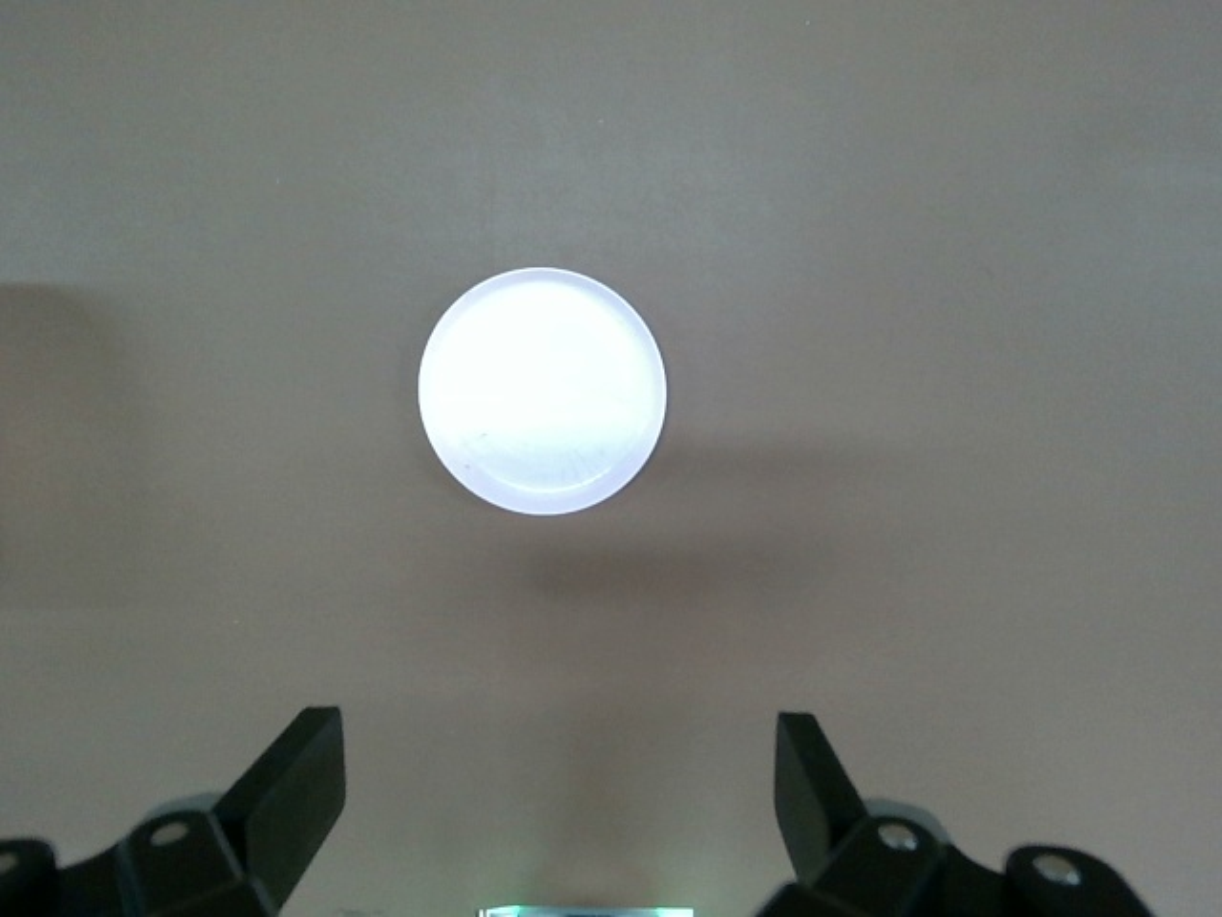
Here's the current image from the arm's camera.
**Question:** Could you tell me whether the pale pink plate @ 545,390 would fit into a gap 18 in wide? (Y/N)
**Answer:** Y

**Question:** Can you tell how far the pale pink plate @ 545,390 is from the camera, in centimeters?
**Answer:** 56.1

